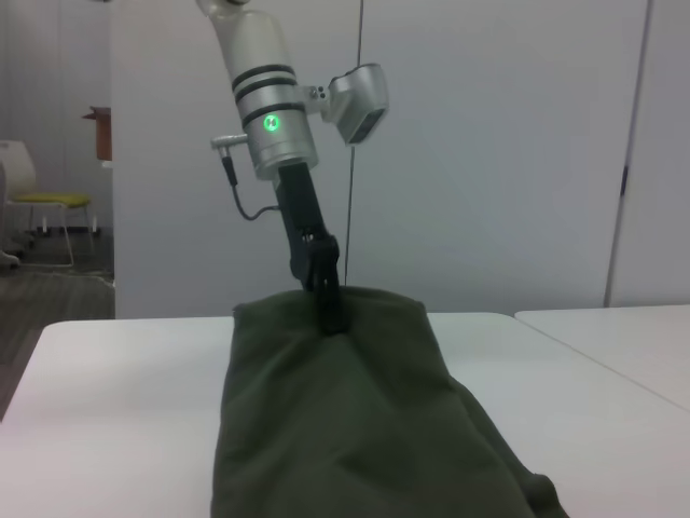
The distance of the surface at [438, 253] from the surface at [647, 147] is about 33.2 cm.
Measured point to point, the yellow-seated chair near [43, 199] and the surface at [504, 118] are 352.9 cm apart.
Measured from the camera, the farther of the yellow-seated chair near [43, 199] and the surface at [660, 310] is the yellow-seated chair near [43, 199].
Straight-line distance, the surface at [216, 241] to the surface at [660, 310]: 68.6 cm.
